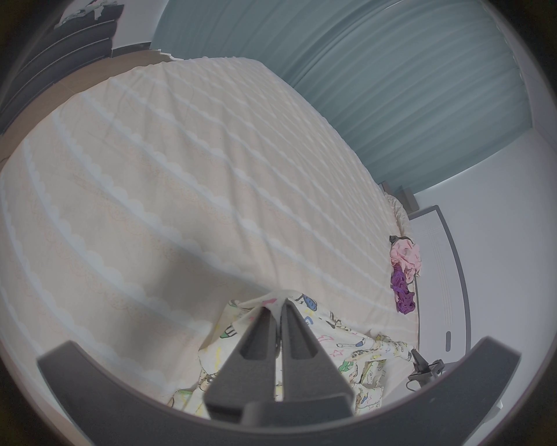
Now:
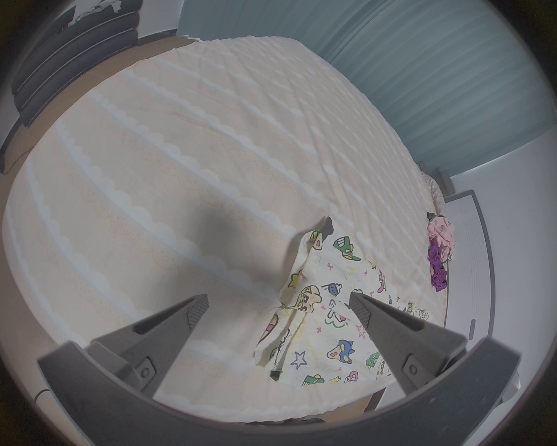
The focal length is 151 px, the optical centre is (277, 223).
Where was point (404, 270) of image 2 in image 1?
[358, 314]
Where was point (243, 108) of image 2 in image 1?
[145, 158]
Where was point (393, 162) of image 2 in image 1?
[349, 191]
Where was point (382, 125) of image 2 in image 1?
[340, 151]
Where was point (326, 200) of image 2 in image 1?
[238, 269]
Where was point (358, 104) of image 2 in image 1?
[313, 130]
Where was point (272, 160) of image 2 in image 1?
[165, 229]
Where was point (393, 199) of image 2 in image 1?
[345, 237]
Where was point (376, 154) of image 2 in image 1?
[326, 188]
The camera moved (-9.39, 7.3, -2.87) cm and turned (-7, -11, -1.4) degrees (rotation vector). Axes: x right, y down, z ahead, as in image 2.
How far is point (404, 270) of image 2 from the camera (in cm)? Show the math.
Match in image 1: (358, 314)
Lens distortion: too large to triangulate
Depth: about 33.6 cm
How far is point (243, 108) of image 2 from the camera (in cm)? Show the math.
Match in image 1: (145, 158)
Lens distortion: too large to triangulate
Depth: about 20.6 cm
